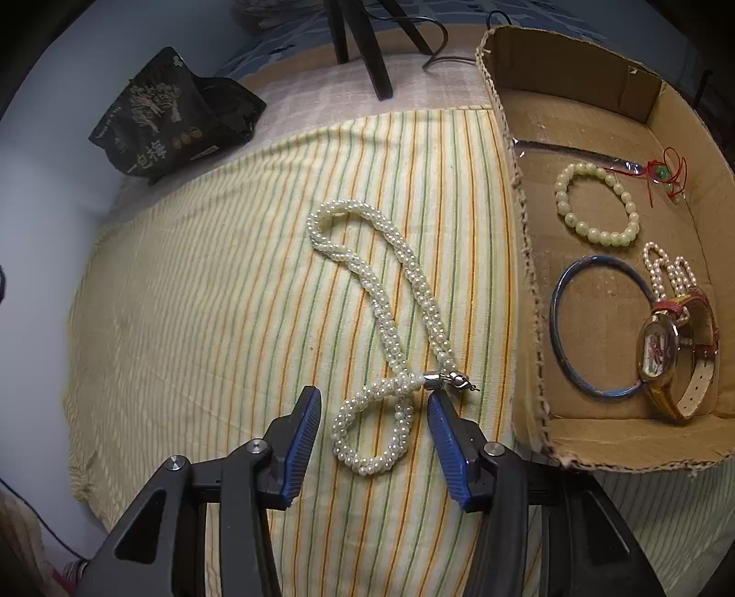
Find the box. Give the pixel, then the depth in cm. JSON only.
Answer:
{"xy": [519, 221], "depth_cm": 7.0}

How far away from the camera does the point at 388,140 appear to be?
0.166 meters

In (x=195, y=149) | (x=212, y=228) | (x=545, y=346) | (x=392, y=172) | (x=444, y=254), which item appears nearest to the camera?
(x=545, y=346)

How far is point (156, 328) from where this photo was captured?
0.199 meters

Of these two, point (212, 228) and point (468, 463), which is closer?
point (468, 463)

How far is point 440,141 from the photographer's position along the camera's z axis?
16.0 centimetres

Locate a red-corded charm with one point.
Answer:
[666, 172]

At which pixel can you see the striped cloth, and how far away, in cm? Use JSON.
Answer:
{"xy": [207, 299], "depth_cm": 18.3}

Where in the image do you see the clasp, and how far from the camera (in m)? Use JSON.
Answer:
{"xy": [448, 379], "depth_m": 0.121}

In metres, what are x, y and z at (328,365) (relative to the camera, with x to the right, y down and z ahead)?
(-0.021, 0.024, 0.143)

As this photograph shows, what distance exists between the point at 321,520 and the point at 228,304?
0.147 meters

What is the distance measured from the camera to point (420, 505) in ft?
0.371

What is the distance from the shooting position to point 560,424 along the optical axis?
9.6 centimetres

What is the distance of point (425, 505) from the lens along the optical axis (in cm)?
11.2

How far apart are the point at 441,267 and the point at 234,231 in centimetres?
15.5

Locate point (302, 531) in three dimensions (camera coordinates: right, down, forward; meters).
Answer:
(-0.039, 0.121, 0.125)

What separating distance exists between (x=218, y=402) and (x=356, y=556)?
126mm

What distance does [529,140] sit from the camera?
13.5cm

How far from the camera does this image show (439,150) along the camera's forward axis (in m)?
0.158

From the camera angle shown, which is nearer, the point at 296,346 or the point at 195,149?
the point at 296,346

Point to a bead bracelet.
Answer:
(597, 205)

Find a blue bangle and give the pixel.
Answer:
[558, 322]

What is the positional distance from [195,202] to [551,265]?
0.294 meters
